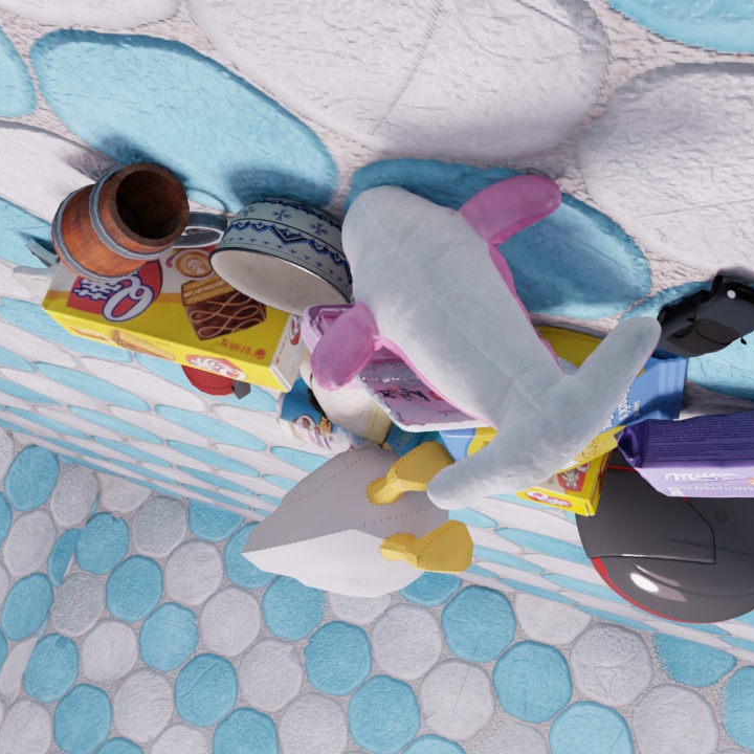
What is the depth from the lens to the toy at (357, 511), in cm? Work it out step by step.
Edges: (247, 559), (446, 511)
Actual size across the view ≈ 20.2 cm
Apparent size = sqrt((446 - 247)^2 + (559 - 511)^2) = 205 px
Focal length ≈ 960 px
Distance from the camera = focal length * actual size / apparent size = 960 * 20.2 / 205 = 94.6 cm
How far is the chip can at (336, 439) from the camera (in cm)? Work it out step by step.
Edges: (294, 384), (438, 439)
Actual size across the view ≈ 18.3 cm
Apparent size = sqrt((438 - 294)^2 + (439 - 384)^2) = 154 px
Distance from the camera = focal length * actual size / apparent size = 960 * 18.3 / 154 = 114.1 cm
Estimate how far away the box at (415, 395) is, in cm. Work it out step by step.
Edges: (301, 316), (596, 346)
Actual size across the view ≈ 21.3 cm
Apparent size = sqrt((596 - 301)^2 + (346 - 316)^2) = 297 px
Distance from the camera = focal length * actual size / apparent size = 960 * 21.3 / 297 = 68.8 cm
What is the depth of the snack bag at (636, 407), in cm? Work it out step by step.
Edges: (439, 436), (686, 360)
Actual size across the view ≈ 22.7 cm
Apparent size = sqrt((686 - 439)^2 + (436 - 360)^2) = 258 px
Distance from the camera = focal length * actual size / apparent size = 960 * 22.7 / 258 = 84.5 cm
